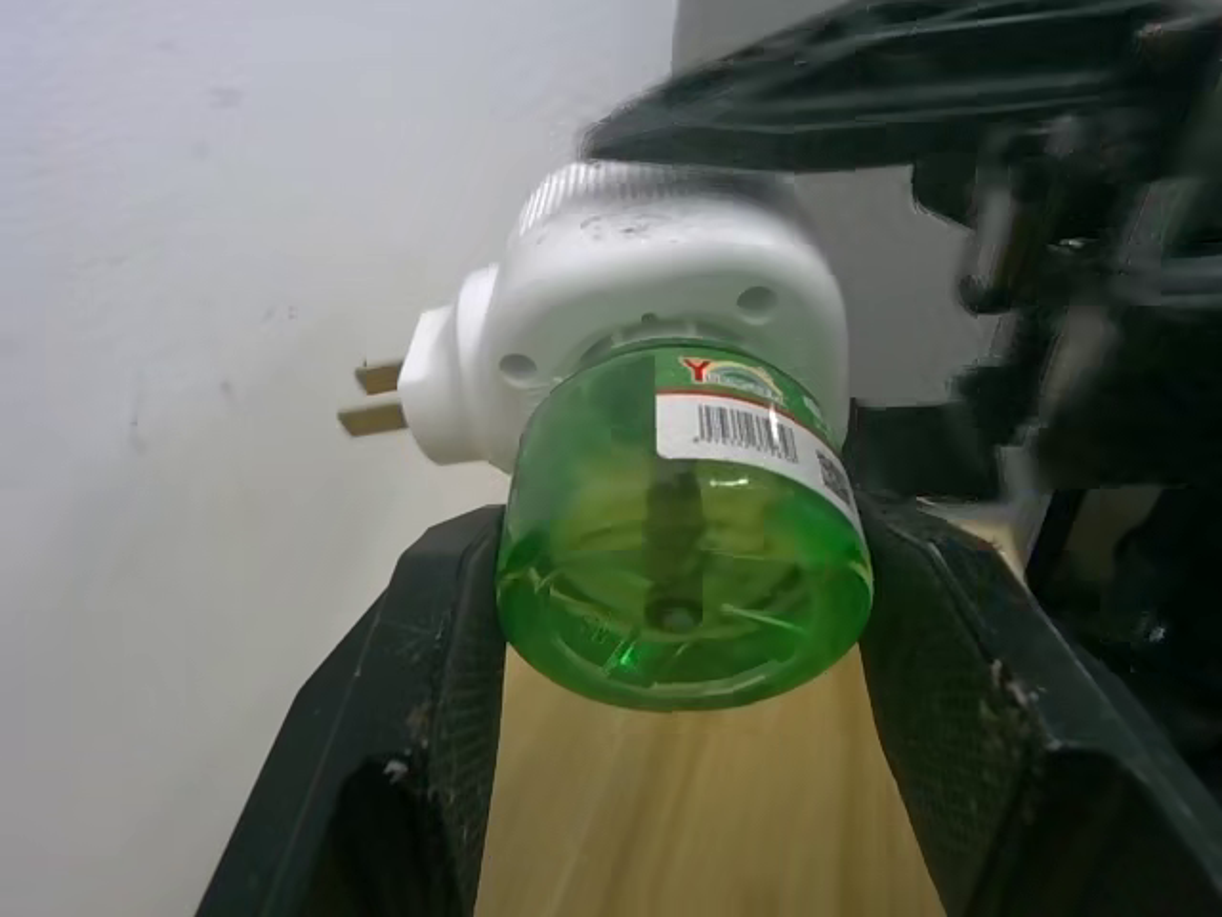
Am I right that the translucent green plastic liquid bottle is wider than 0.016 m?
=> yes
